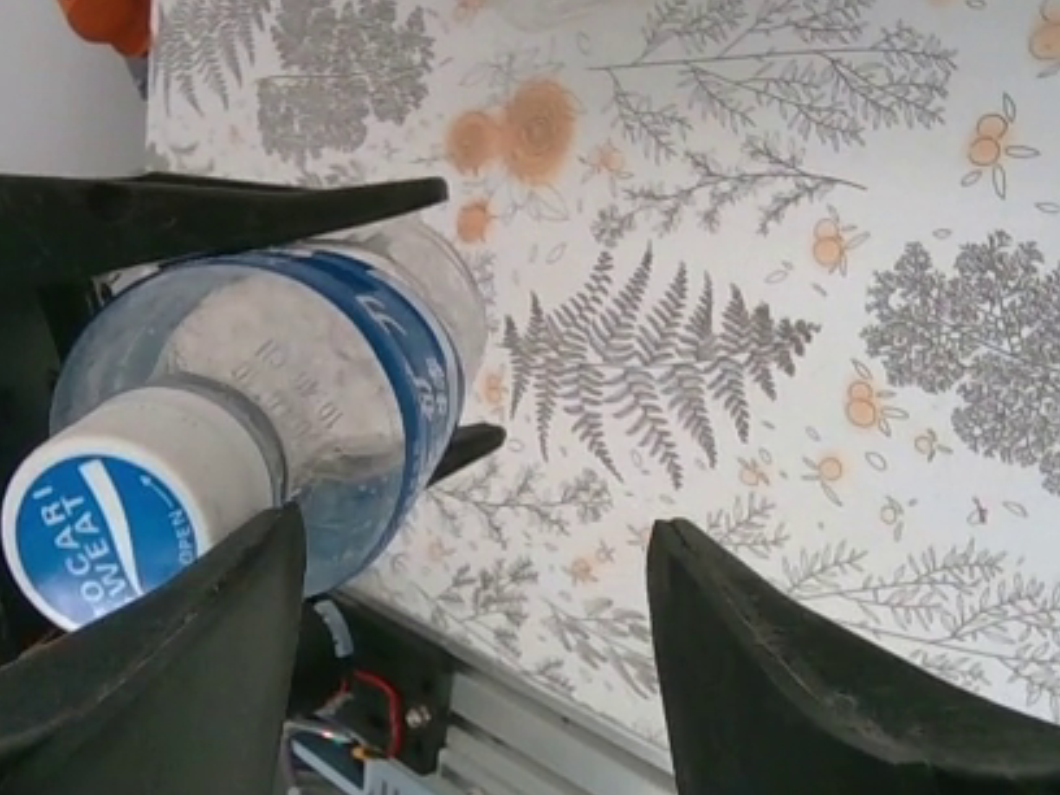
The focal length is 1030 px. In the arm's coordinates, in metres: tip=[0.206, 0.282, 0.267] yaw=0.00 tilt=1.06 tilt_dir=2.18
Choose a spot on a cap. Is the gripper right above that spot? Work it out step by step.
Cap: pixel (115, 536)
Spot straight below the gripper: (1050, 423)
Offset right in the image: about -0.017 m
Offset up in the image: about 0.003 m
Image right, in the arm's axes = (cos(yaw), sin(yaw)) = (cos(0.00), sin(0.00)) = (1.000, 0.000)
Image up, in the arm's axes = (-sin(yaw), cos(yaw)) = (0.000, 1.000)
Move = offset right * image right + offset up * image up = -0.017 * (1.000, 0.000) + 0.003 * (0.000, 1.000) = (-0.017, 0.003) m
Goal = tip + move = (0.206, 0.282) + (-0.017, 0.003) = (0.189, 0.285) m
Distance to move = sqrt((-0.017)^2 + 0.003^2) = 0.017 m
Lined up (within 0.02 m)? 0.017 < 0.02, so yes
